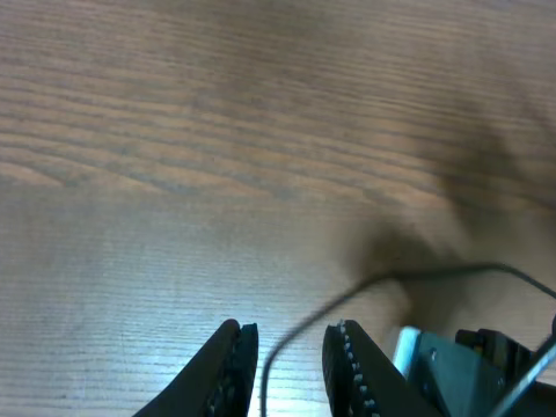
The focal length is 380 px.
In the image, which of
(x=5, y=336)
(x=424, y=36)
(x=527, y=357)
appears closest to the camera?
(x=527, y=357)

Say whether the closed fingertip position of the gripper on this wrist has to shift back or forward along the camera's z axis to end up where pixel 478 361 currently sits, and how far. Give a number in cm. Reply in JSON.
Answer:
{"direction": "forward", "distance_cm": 13.4}

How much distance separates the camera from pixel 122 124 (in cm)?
29.5

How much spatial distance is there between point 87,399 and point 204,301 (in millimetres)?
114

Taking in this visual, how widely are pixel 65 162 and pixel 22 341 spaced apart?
13.8 cm

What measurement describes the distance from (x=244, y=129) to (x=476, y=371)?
0.238 m

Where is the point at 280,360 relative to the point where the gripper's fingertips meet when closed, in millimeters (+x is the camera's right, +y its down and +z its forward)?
(0, 94, 221)

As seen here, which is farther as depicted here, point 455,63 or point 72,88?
point 455,63

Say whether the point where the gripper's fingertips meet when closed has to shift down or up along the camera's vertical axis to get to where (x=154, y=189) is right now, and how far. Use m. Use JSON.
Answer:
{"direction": "up", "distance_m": 0.049}

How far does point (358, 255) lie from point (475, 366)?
0.125 m

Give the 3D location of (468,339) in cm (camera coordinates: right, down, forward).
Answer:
(13.4, 9.2, 25.7)

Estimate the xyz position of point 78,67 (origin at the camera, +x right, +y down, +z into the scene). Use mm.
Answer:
(-152, -107, 290)

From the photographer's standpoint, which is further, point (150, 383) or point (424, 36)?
point (424, 36)

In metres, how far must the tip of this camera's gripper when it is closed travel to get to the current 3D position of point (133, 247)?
0.232

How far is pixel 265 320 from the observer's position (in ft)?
1.029

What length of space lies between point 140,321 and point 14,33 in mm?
236

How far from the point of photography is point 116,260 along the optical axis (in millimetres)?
295

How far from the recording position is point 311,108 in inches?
12.50

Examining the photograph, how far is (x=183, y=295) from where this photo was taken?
0.995 ft

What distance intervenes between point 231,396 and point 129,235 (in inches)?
9.36

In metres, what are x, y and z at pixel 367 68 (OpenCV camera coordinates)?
(0.079, -0.122, 0.325)

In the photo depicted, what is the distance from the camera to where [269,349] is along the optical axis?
314mm

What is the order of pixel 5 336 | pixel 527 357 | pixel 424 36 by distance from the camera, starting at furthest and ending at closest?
pixel 424 36 → pixel 5 336 → pixel 527 357

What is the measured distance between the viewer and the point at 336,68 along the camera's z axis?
1.052 ft

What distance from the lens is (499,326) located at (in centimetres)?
34.8

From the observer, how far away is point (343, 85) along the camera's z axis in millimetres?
322
